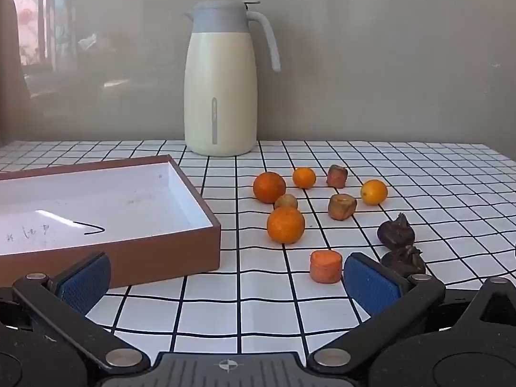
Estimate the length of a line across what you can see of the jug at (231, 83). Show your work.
Physical size: about 26.7 cm
Opposite edges: (231, 155), (233, 1)
Apparent size = sqrt((233 - 231)^2 + (155 - 1)^2) = 154 px
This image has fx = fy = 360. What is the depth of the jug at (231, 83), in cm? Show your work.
Depth = focal length * physical size / apparent size = 360 * 26.7 / 154 = 62.4 cm
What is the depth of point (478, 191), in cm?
47.0
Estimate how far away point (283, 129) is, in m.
0.74
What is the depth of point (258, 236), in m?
0.38
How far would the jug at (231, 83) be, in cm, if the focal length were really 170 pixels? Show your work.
Depth = focal length * physical size / apparent size = 170 * 26.7 / 154 = 29.5 cm
